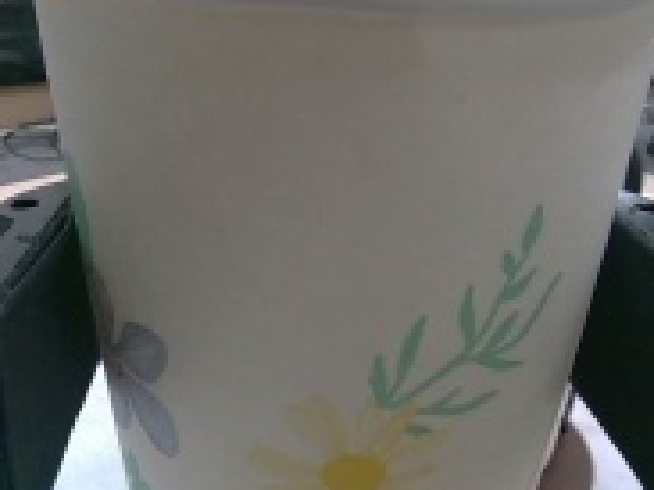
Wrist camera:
**Question:** How far off is the spot at (352, 262) from whoever took this picture?
**Answer:** about 6.9cm

**Question:** Checking: how far is the cup near (341, 284) from my camera right now?
**Answer:** about 7.0cm

**Question:** Depth ordering question: the spot at (309, 316) in front of the spot at (5, 134) relative to the camera? (Y/N)
**Answer:** Y

**Question:** Give the 3D distance separating the cup near (341, 284) and the spot at (5, 134).
**Answer:** about 280.8cm

**Question:** I'd like the distance from the camera to the spot at (19, 51).
**Answer:** about 263.4cm

**Question:** Please estimate how far the spot at (19, 51) lies from the spot at (309, 316).
**Answer:** about 286.5cm

